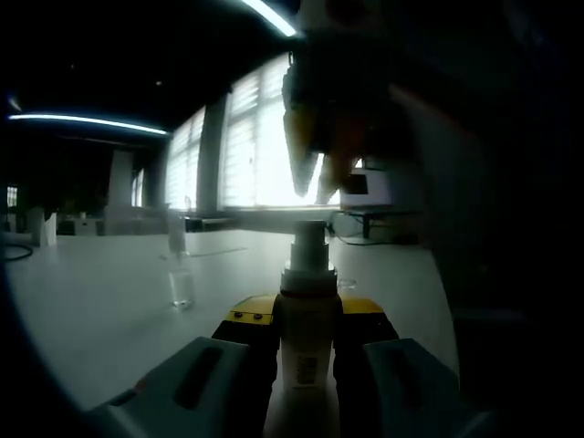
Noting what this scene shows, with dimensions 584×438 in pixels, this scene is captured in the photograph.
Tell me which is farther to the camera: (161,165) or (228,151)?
(161,165)

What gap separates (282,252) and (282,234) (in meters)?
0.493

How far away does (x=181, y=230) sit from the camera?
20.8 centimetres

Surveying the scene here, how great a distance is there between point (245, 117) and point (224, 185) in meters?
0.871

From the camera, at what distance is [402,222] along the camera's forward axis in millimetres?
1004

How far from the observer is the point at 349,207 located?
989mm

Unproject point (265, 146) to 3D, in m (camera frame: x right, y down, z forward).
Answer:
(-0.340, -0.652, 1.872)

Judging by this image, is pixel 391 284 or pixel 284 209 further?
pixel 284 209

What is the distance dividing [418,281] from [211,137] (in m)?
2.892

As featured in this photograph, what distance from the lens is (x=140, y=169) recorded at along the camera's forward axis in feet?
12.594

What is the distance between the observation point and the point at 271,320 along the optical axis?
0.253 ft

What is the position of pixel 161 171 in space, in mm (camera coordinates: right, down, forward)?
(-3167, -930, 3641)

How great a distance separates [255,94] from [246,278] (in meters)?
2.311

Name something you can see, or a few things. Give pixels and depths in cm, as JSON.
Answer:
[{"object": "bottle", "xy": [307, 342], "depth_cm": 8.7}]

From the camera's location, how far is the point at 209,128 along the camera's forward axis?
8.243ft

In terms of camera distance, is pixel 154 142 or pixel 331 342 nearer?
pixel 331 342

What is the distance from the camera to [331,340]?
9.0 centimetres

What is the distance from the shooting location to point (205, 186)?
2474 millimetres
